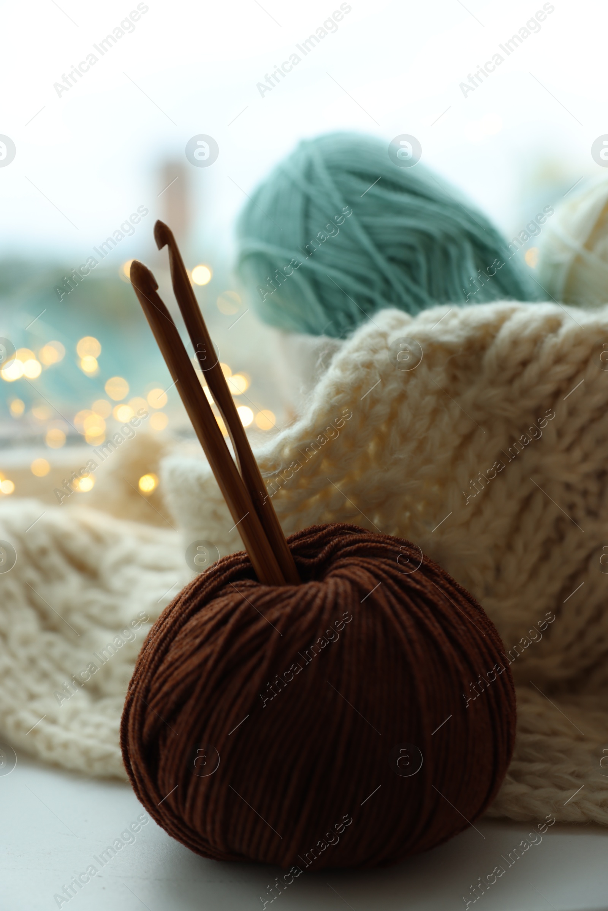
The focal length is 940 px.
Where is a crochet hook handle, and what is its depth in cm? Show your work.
Location: (225, 403)
Endpoints: (157, 223), (293, 584)
Apparent size = √((293 - 157)² + (584 - 223)²) = 386 px
Real size ≈ 9.9 cm
Depth = focal length · real size / apparent size = 940 · 9.9 / 386 = 24.1 cm
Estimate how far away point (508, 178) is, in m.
0.49
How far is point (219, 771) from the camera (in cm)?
21.6
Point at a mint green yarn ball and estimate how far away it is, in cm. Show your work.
Location: (366, 240)
Endpoints: (237, 229), (524, 267)
Apparent size = √((524 - 237)² + (267 - 229)²) = 290 px
Real size ≈ 11.4 cm
Depth = focal length · real size / apparent size = 940 · 11.4 / 290 = 37.0 cm
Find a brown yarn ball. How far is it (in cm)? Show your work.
Location: (321, 708)
Endpoints: (121, 743), (510, 672)
Apparent size = √((510 - 121)² + (743 - 672)²) = 395 px
Real size ≈ 9.3 cm
Depth = focal length · real size / apparent size = 940 · 9.3 / 395 = 22.1 cm
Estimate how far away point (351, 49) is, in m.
0.47
